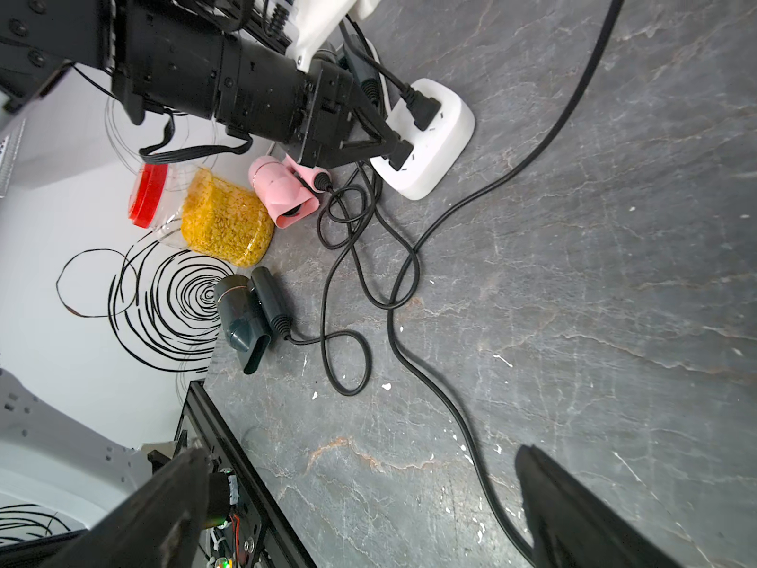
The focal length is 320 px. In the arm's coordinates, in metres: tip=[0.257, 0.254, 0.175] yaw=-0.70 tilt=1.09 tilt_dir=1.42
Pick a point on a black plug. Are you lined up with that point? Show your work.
Black plug: pixel (424, 107)
Going straight down, the gripper lands at: (547, 445)
Error right in the image ≈ -0.039 m
Error up in the image ≈ 0.270 m
Image right, in the arm's axes = (cos(yaw), sin(yaw)) = (cos(-0.70), sin(-0.70)) = (0.765, -0.644)
Image up, in the arm's axes = (-sin(yaw), cos(yaw)) = (0.644, 0.765)
Move = error right × image right + error up × image up = -0.039 × (0.765, -0.644) + 0.270 × (0.644, 0.765) = (0.144, 0.232) m
New position = tip + move = (0.257, 0.254) + (0.144, 0.232) = (0.401, 0.486) m
Length of the move = √(0.144² + 0.232²) = 0.273 m
Lined up (within 0.02 m)? 0.273 ≥ 0.02, so no
